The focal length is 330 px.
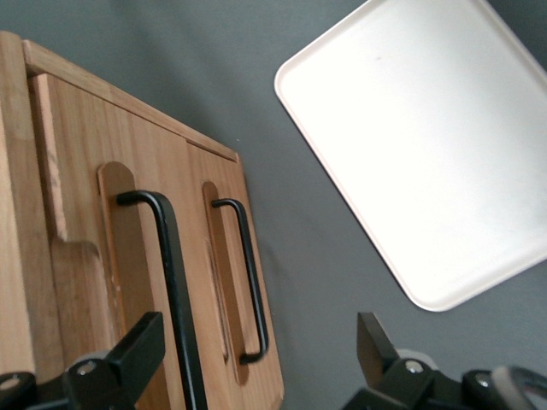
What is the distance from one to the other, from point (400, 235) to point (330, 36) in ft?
0.923

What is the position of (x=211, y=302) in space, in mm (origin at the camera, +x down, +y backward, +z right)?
(88, -297, -59)

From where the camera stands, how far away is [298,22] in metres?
0.456

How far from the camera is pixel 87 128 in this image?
0.202 meters

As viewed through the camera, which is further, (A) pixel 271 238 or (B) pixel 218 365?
(A) pixel 271 238

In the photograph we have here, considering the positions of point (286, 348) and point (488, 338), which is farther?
point (286, 348)

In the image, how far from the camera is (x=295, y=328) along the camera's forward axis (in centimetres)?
45.1

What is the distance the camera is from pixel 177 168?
29.4 cm

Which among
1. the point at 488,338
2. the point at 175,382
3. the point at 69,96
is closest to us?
the point at 69,96

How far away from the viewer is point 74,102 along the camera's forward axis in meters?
0.197

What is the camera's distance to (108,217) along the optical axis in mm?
198

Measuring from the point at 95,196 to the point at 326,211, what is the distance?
303 mm

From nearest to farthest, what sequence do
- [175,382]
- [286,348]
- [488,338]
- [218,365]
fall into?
[175,382], [218,365], [488,338], [286,348]

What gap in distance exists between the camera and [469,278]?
1.303 feet

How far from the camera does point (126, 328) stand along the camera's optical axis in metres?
0.191

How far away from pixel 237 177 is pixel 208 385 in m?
0.255

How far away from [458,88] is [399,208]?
165 millimetres

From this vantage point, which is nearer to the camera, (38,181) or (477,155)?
(38,181)

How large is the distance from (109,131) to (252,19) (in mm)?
342

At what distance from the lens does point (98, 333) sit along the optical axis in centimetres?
17.7

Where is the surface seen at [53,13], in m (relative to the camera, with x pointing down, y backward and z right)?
(-0.332, -0.563, -0.386)

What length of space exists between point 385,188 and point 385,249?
0.260ft

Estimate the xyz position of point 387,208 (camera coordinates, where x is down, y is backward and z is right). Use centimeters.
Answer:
(0.4, -42.2, 14.1)
